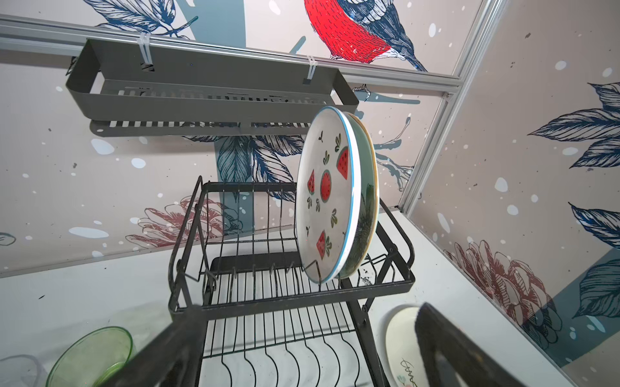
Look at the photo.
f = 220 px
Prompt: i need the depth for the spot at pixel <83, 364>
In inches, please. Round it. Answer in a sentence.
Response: The distance between the lens and the spot at pixel <83, 364> is 12 inches.

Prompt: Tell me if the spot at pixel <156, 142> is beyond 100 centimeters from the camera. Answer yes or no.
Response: no

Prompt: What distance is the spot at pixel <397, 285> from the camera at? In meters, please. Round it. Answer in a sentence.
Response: The camera is separated from the spot at pixel <397, 285> by 0.25 meters.

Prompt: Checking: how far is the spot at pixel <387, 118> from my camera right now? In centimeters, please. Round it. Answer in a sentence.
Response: From the lens, the spot at pixel <387, 118> is about 63 centimeters away.

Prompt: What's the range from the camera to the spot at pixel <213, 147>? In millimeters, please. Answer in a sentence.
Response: The spot at pixel <213, 147> sits 506 millimeters from the camera.

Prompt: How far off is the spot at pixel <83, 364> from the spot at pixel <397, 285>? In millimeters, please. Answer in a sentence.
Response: Between the spot at pixel <397, 285> and the spot at pixel <83, 364>, the distance is 433 millimeters.

